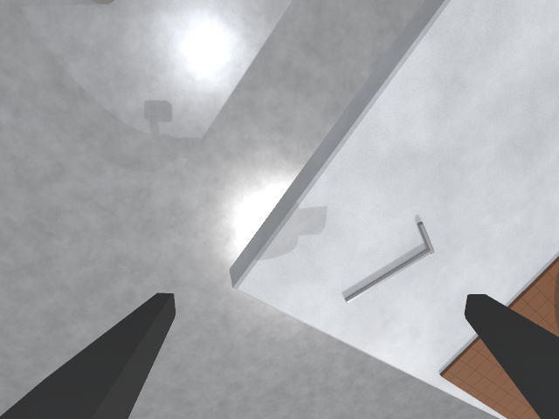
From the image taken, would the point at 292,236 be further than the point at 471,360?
No

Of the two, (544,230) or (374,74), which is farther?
(544,230)

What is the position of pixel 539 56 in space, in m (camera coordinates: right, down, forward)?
(0.154, -0.091, 0.214)

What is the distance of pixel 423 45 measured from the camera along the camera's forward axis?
196mm

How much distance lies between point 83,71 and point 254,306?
0.942 m

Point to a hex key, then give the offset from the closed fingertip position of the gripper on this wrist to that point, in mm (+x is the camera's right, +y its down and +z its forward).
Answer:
(398, 268), offset (69, 12, 137)

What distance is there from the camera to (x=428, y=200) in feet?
0.765

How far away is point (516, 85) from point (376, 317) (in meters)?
0.174

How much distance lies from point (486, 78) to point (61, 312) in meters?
1.368

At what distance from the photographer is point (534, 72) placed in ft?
0.712

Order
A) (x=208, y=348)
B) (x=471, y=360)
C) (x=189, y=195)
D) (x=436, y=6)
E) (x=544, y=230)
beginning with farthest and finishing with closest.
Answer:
1. (x=208, y=348)
2. (x=189, y=195)
3. (x=471, y=360)
4. (x=544, y=230)
5. (x=436, y=6)

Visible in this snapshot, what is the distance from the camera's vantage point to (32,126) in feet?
3.249

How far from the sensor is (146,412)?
143.0cm

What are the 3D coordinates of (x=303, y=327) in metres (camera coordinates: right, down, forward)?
(0.096, 0.475, 1.450)

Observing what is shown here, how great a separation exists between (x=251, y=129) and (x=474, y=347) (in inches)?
36.97

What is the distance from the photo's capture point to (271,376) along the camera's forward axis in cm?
150.6

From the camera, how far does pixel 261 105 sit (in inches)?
43.44

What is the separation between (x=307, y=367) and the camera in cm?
153.0
